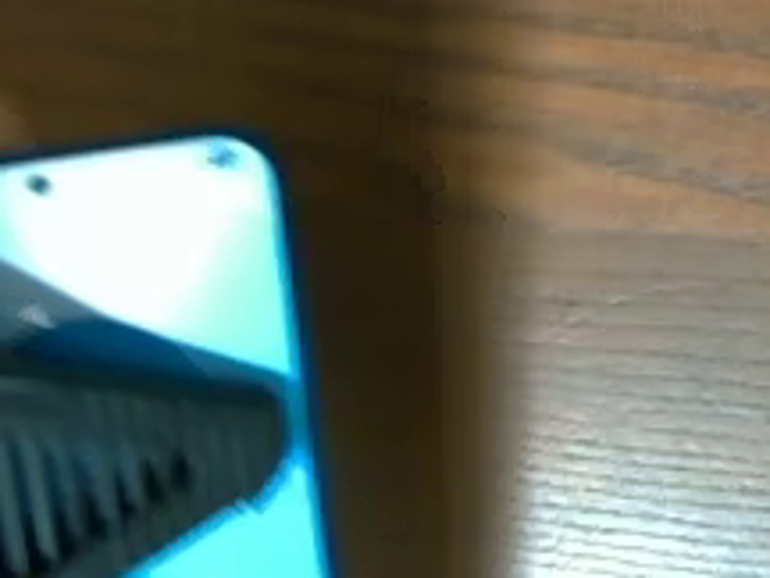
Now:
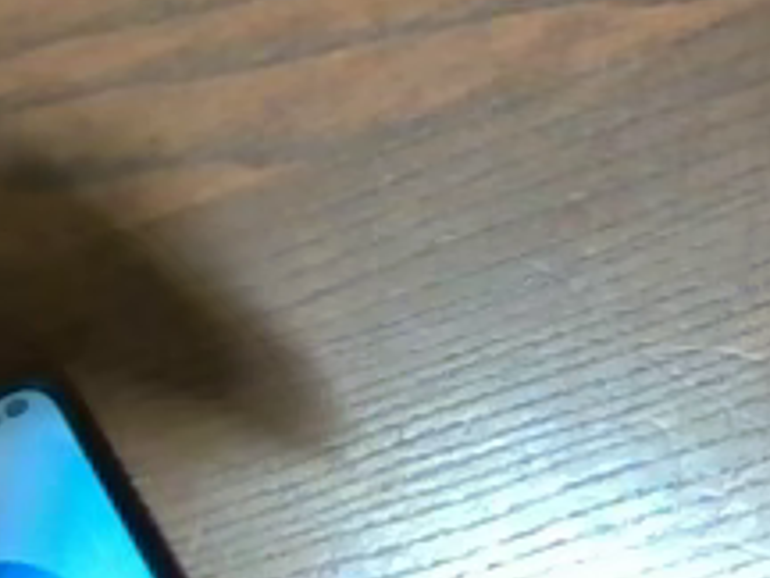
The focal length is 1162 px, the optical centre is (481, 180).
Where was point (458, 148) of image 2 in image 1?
out of view
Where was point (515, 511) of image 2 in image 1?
out of view
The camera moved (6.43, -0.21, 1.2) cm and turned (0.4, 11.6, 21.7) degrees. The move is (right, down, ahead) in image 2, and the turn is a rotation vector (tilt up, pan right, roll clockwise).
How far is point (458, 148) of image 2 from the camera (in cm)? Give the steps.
Match in image 1: out of view, so can't triangulate
Depth by eye ~ 23.8 cm
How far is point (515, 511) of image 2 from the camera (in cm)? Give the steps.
Match in image 1: out of view, so can't triangulate
Depth by eye ~ 24.3 cm
